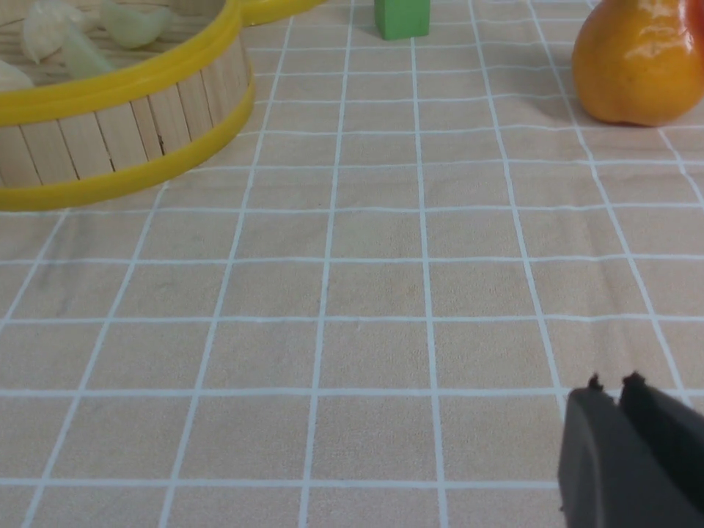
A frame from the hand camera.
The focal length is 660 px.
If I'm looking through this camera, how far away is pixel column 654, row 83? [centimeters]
Around 37.2 centimeters.

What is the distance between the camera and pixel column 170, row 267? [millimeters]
Around 330 millimeters.

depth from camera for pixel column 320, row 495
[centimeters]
The depth is 23.5 centimeters.

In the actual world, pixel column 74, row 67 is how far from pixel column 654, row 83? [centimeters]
34.4 centimeters or so.

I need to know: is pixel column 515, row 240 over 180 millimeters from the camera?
yes

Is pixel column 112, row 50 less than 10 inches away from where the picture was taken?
no

